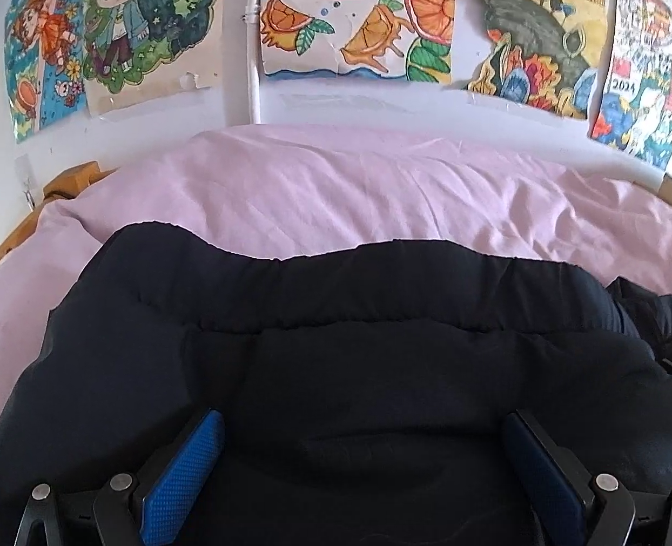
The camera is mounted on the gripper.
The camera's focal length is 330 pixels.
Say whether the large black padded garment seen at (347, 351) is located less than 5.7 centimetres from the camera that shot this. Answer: No.
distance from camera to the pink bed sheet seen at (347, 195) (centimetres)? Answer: Its depth is about 27.5 centimetres.
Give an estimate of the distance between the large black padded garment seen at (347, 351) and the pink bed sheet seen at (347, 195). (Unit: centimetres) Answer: roughly 18.5 centimetres
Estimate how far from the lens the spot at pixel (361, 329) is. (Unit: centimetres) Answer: Estimated at 12.1 centimetres.
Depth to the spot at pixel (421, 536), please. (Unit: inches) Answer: The depth is 2.8 inches.
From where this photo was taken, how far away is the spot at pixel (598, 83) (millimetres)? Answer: It's 365 millimetres away.
